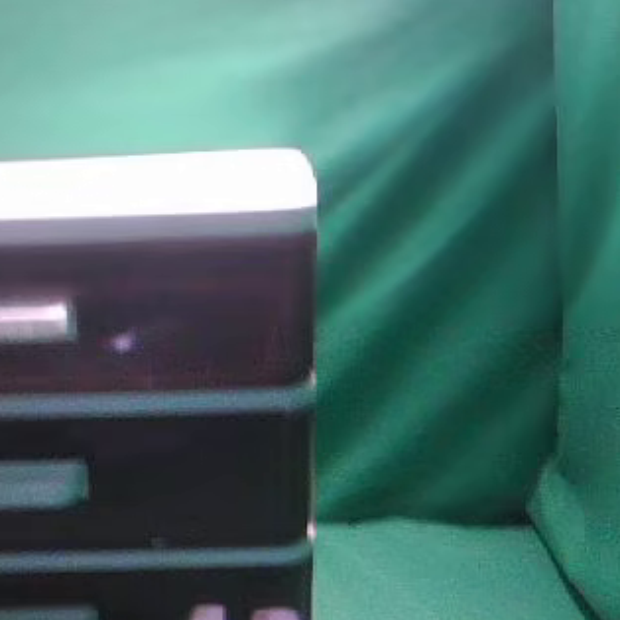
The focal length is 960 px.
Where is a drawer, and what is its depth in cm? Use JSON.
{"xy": [166, 485], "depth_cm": 50.0}
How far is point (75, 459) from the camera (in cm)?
49.6
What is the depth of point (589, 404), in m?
0.652
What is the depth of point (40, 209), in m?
0.477
